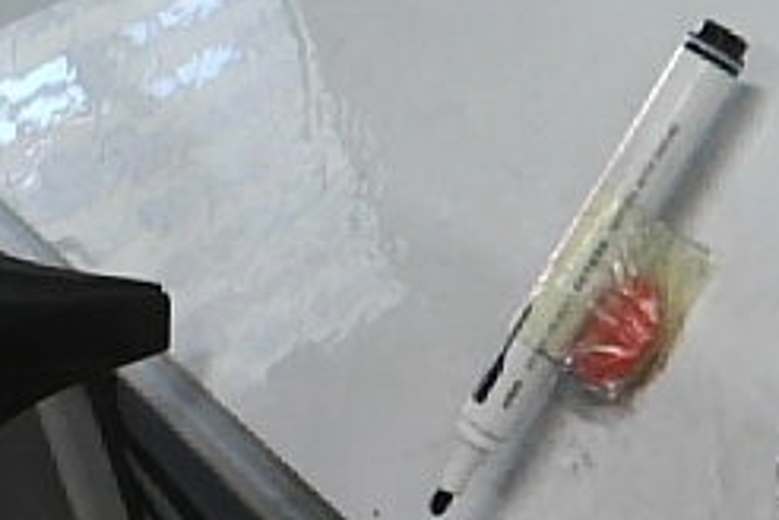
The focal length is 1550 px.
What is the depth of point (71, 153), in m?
0.733
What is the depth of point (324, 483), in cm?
48.4
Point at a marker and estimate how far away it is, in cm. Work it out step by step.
Position in the image: (682, 106)
Endpoints: (434, 514), (729, 30)
Apparent span = sqrt((729 - 434)^2 + (514 - 30)^2) = 567 px
Real span: about 14.9 cm
Depth = focal length * real span / apparent span = 1550 * 14.9 / 567 = 40.7 cm
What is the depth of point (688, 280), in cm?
38.1
